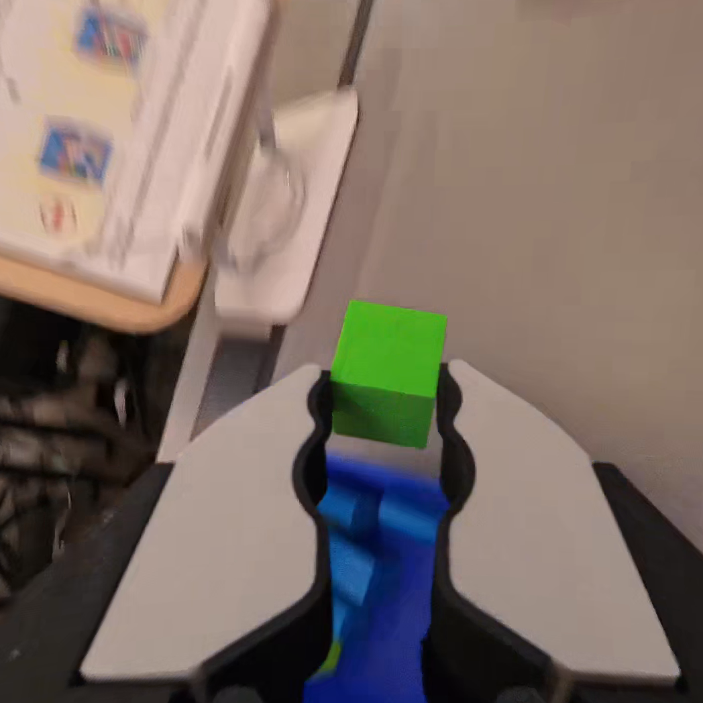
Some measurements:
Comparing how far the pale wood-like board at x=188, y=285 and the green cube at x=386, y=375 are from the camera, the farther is the pale wood-like board.
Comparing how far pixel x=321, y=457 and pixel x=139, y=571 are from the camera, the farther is pixel x=321, y=457.
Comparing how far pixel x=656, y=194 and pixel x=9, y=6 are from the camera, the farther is pixel x=9, y=6.
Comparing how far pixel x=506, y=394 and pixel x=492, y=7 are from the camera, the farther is pixel x=492, y=7.
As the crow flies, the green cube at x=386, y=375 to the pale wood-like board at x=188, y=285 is 34.1 centimeters.
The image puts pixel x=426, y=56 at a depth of 49.9 centimeters.
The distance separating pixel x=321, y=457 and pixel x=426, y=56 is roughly 48.6 centimeters.
